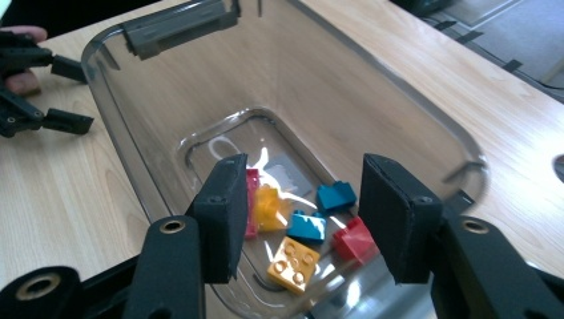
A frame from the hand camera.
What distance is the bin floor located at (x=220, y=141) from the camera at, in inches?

12.3

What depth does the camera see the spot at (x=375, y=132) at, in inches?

8.6

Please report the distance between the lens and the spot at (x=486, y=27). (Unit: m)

1.495

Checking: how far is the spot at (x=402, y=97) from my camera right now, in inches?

7.1

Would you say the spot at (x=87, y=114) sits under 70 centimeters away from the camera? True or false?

true

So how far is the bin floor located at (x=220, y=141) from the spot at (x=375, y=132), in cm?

16.6

